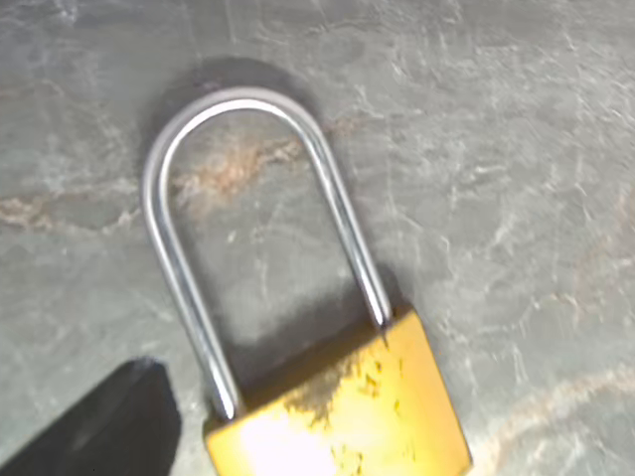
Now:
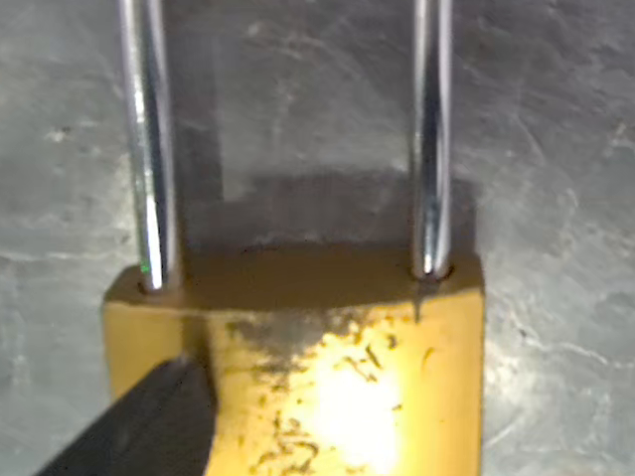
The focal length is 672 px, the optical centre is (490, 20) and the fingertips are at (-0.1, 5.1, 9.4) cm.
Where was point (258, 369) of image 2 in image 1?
[311, 423]
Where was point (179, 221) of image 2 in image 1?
[230, 370]
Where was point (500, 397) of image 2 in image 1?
[455, 382]
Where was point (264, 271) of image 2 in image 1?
[289, 371]
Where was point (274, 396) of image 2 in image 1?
[325, 436]
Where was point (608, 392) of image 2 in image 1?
[515, 346]
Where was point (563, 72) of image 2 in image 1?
[410, 174]
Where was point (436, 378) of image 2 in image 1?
[411, 376]
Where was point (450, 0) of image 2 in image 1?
[335, 166]
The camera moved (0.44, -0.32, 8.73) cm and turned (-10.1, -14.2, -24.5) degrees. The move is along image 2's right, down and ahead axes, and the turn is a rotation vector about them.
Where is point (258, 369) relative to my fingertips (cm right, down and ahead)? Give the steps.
In image 1: (311, 423)
Lens distortion: small, but non-square pixels can throw off triangulation
Depth by eye ≈ 9.9 cm
Right of the camera ≈ -3.4 cm
Down from the camera ≈ 4.8 cm
From the fingertips = (right, down, depth) - fingertips = (-3.4, 4.8, 9.9) - (-0.1, 5.1, 9.4) = (-3.3, -0.3, 0.5) cm
Would the fingertips close on that exact spot? maybe
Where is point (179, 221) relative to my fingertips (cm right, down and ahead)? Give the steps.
In image 1: (230, 370)
Lens distortion: small, but non-square pixels can throw off triangulation
Depth by eye ≈ 10.5 cm
Right of the camera ≈ -4.9 cm
Down from the camera ≈ 2.9 cm
From the fingertips = (right, down, depth) - fingertips = (-4.9, 2.9, 10.5) - (-0.1, 5.1, 9.4) = (-4.8, -2.2, 1.1) cm
Would the fingertips close on that exact spot? no
